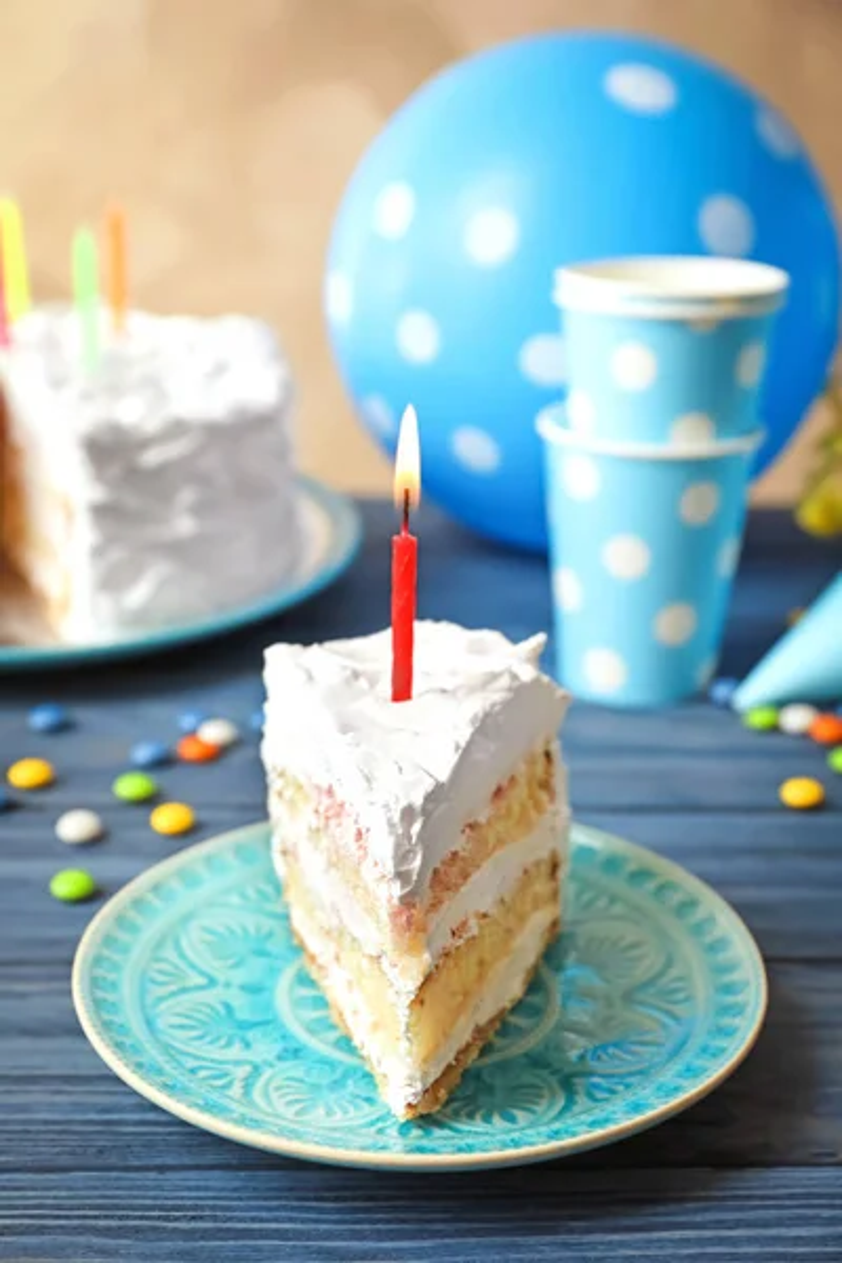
[request] Need the closer of the turquoise plate at (308, 1085) and the green candle at (87, 293) to the camera.
[reply] the turquoise plate
[request] the blue paper cup at (640, 560) broader than 5 cm
(Y/N)
[reply] Y
[request] Is the blue paper cup at (640, 560) farther from the camera than the red candle at (405, 558), or is it the other way around?
[reply] the blue paper cup
[request] Sanity check: how long is the turquoise plate at (308, 1085) really? No need to be exact.
[reply] about 18 cm
